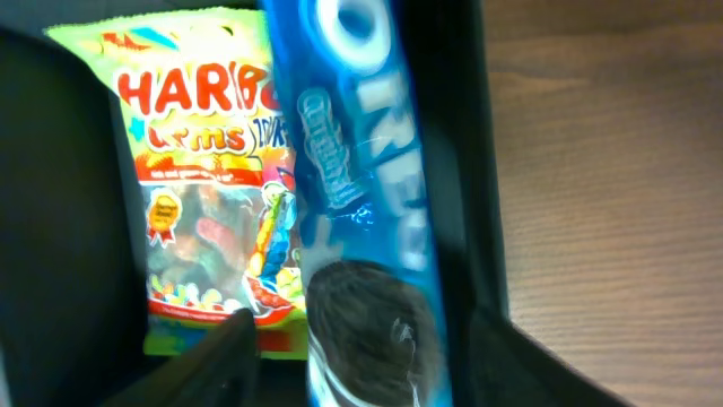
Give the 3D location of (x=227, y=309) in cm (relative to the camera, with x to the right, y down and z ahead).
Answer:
(-6.4, 5.3, 17.8)

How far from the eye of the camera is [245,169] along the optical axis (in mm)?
171

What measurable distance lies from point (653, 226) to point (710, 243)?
2.6 centimetres

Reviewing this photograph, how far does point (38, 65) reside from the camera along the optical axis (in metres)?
0.17

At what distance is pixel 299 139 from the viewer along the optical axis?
111mm

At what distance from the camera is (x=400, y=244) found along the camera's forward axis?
0.11 metres

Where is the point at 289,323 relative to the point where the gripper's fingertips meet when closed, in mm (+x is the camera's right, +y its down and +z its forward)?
(-33, 25, 83)

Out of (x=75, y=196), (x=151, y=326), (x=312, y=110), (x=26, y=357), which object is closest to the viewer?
(x=312, y=110)

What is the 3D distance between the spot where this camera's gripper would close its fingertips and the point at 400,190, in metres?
0.04

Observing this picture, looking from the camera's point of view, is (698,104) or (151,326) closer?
(698,104)

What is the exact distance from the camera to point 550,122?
18.1 centimetres

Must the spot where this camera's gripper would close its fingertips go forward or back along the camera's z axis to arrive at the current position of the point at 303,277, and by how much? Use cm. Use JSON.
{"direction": "forward", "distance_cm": 2.1}

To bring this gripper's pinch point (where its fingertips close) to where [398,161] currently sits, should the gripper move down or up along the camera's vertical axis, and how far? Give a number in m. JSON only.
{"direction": "up", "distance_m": 0.047}

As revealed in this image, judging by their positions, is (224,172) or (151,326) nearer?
(224,172)

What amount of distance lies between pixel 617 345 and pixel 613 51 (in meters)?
0.15

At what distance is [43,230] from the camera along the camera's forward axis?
0.540 feet

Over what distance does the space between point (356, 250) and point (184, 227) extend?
11.9 centimetres

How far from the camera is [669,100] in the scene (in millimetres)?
172

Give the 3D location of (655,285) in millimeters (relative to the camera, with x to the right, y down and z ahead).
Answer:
(148, 42, 180)

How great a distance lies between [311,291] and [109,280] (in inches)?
5.67

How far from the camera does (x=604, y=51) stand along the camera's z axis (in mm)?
174

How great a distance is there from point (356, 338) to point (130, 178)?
168mm

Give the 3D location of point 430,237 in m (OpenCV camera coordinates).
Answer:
(0.022, 0.011, 0.111)

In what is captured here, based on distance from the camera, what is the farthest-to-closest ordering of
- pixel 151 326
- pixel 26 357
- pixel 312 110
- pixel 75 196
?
pixel 151 326 → pixel 75 196 → pixel 26 357 → pixel 312 110

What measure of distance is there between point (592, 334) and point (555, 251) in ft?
0.15

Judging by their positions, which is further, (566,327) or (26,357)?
(566,327)

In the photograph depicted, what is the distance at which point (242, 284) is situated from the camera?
0.564 feet
